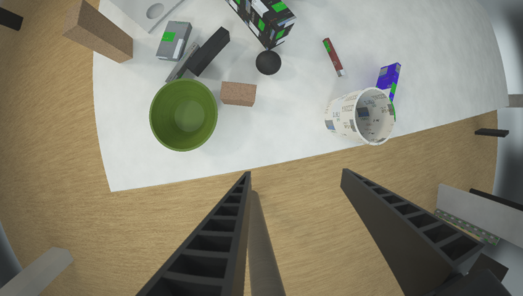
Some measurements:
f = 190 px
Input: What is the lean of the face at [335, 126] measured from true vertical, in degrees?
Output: 2°
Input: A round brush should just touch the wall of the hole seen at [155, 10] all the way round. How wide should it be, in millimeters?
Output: 38 mm
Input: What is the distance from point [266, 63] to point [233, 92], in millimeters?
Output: 72 mm
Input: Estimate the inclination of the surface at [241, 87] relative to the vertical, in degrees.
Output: 89°
